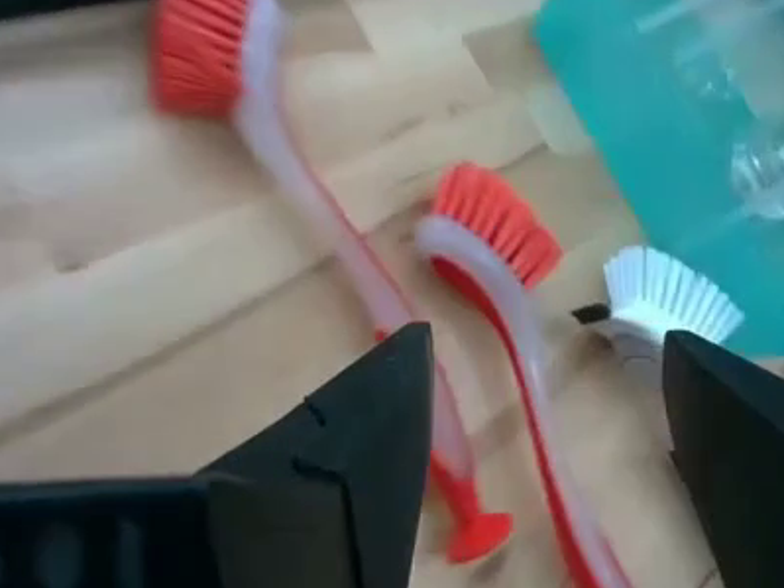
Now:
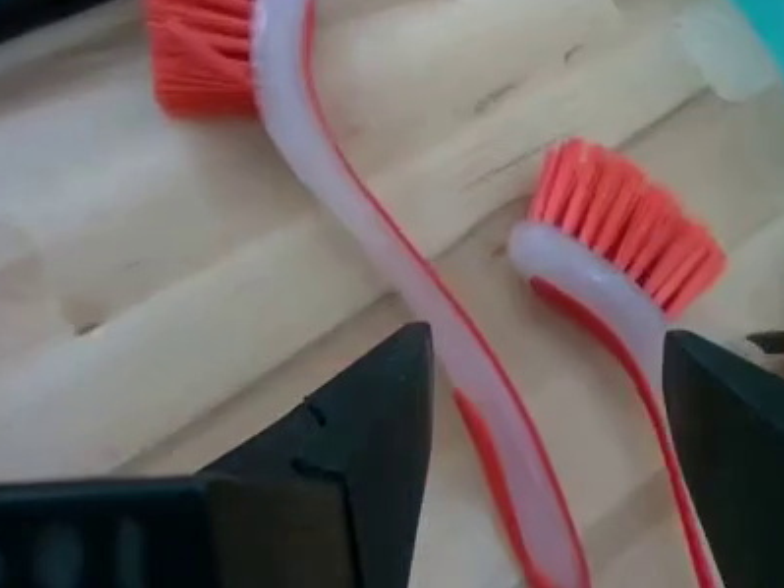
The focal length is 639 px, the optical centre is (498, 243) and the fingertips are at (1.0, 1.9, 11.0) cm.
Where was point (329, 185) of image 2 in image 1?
[288, 173]
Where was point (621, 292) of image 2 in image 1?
[499, 269]
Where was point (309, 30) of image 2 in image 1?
[279, 58]
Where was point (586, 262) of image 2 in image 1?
[477, 247]
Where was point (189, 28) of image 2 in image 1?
[197, 41]
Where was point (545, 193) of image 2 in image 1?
[445, 197]
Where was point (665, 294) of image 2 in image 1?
[522, 274]
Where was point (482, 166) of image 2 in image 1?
[393, 176]
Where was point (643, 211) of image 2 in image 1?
[512, 216]
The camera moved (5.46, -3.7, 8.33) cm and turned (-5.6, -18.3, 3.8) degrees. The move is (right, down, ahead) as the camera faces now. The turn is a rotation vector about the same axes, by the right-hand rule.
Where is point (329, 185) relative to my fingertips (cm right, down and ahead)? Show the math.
Match in image 1: (288, 173)
Lens distortion: small
Corrected for the turn = (288, 173) rotated by (5.6, 18.3, -3.8) degrees = (492, 121)
Disparity in x = 492 − 329 = 163 px
Pixels from centre = 492 − 498 = -6 px
Depth = (focal length × move right − pixels from centre × move ahead) / disparity = (639 × 5.46 − (-6) × 8.33) / 163 = (3488.94 − (-49.98)) / 163 = 3538.92 / 163 = 21.7 cm
Right of the camera = (x − centre x) × depth / focal length = (329 − 498) × 21.7 / 639 = -5.7 cm
Down from the camera = (y − centre y) × depth / focal length = (185 − 243) × 21.7 / 639 = -2.0 cm
Offset = (right, down, depth) − fingertips = (-5.7, -2.0, 21.7) − (1.0, 1.9, 11.0) = (-6.7, -3.9, 10.7) cm
If I closed now, would that point be between the fingertips? no
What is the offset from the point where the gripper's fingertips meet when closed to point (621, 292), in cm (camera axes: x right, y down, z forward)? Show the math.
Match in image 1: (499, 269)
Lens distortion: small
Corrected for the turn = (499, 269) rotated by (5.6, 18.3, -3.8) degrees = (710, 198)
Disparity in y = 198 − 292 = -94 px
Pixels from centre = 198 − 243 = -45 px
Depth = (focal length × move down − pixels from centre × move ahead) / disparity = (639 × (-3.7) − (-45) × 8.33) / (-94) = (-2364.3 − (-374.85)) / (-94) = -1989.45 / (-94) = 21.2 cm
Right of the camera = (x − centre x) × depth / focal length = (621 − 498) × 21.2 / 639 = 4.1 cm
Down from the camera = (y − centre y) × depth / focal length = (292 − 243) × 21.2 / 639 = 1.6 cm
Offset = (right, down, depth) − fingertips = (4.1, 1.6, 21.2) − (1.0, 1.9, 11.0) = (3.1, -0.3, 10.2) cm
If I closed now, would that point be between the fingertips? no
